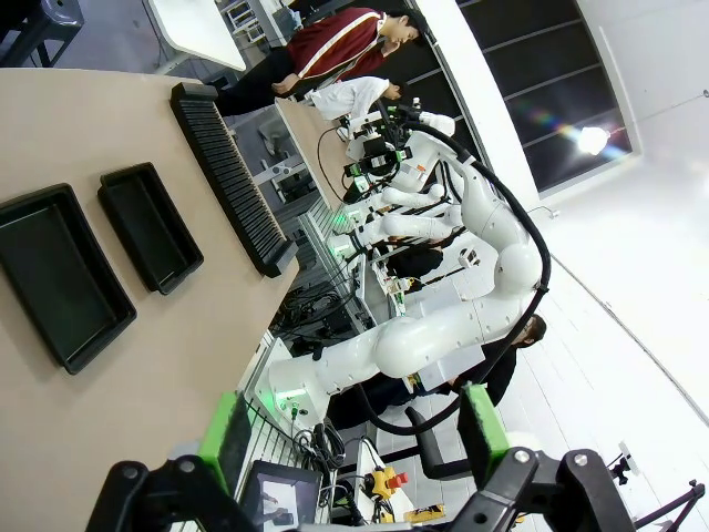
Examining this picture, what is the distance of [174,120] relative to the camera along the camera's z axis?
750 millimetres

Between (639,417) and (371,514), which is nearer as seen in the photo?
(371,514)

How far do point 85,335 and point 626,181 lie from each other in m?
4.697

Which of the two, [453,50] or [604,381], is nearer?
[604,381]

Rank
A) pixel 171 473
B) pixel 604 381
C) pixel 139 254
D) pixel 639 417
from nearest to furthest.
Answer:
pixel 171 473 < pixel 139 254 < pixel 639 417 < pixel 604 381

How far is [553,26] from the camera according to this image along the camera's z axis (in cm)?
352.3

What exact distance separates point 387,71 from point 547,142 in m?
1.970

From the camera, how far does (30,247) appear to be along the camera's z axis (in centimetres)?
33.5

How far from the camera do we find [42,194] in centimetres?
34.6

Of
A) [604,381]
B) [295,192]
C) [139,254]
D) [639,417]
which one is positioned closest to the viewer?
[139,254]

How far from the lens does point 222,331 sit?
65.1 centimetres

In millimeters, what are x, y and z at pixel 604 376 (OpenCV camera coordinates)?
(1539, 654, 2082)

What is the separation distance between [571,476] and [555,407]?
2472 mm

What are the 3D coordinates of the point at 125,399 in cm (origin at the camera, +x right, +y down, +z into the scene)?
(-27.0, 15.1, 39.9)

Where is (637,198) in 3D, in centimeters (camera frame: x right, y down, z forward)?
(280.8, -71.3, 324.3)

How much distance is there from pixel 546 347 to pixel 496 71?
3.004 m

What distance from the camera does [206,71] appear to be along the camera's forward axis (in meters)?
2.863

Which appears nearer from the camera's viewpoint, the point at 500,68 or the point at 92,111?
the point at 92,111

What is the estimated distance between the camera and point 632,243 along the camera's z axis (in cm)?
284.7

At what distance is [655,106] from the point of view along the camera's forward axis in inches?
120.14

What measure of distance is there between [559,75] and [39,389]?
4.891 metres

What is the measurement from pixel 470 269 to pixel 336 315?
6.167ft

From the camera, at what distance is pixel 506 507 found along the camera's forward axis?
72 mm
